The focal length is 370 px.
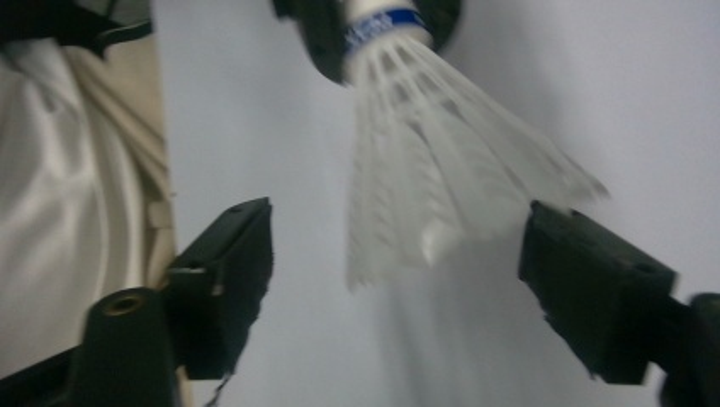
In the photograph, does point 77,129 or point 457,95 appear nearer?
point 457,95

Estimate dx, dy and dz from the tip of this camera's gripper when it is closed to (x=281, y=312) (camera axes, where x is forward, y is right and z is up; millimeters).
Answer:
(80, -50, -51)

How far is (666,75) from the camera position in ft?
0.691

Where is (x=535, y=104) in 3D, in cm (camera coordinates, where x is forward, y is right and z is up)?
(20.9, 10.0, 5.6)

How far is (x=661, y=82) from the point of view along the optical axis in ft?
0.689

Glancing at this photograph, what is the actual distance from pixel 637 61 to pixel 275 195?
0.222 m

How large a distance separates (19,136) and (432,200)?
0.292 meters

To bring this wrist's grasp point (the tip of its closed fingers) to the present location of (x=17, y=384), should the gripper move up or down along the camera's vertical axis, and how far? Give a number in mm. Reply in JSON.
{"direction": "down", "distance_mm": 22}

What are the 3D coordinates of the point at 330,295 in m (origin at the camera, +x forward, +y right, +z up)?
(0.193, -0.015, -0.049)

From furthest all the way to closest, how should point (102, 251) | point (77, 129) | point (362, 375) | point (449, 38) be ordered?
point (77, 129) > point (102, 251) > point (362, 375) > point (449, 38)

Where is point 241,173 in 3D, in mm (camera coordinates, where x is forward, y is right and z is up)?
(207, -66, 16)

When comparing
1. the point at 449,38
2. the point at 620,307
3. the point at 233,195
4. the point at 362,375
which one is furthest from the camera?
the point at 233,195

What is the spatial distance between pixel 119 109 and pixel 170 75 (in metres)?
0.083

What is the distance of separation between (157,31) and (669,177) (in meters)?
0.309

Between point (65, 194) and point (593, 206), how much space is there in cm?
31.1

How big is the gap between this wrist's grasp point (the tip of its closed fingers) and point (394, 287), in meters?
0.089

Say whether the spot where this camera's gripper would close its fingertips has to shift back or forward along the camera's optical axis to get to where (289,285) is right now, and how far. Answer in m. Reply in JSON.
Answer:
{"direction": "forward", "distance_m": 0.082}

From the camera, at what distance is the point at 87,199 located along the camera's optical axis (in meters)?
0.232

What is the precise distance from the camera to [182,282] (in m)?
0.066

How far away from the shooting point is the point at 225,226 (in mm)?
84

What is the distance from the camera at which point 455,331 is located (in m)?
0.188

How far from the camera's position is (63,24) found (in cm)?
30.9

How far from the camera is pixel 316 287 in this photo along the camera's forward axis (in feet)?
0.637

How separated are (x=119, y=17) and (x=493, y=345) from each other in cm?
38.3

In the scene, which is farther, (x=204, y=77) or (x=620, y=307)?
(x=204, y=77)

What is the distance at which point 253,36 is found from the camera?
0.730 ft

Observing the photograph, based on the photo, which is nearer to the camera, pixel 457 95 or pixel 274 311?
pixel 457 95
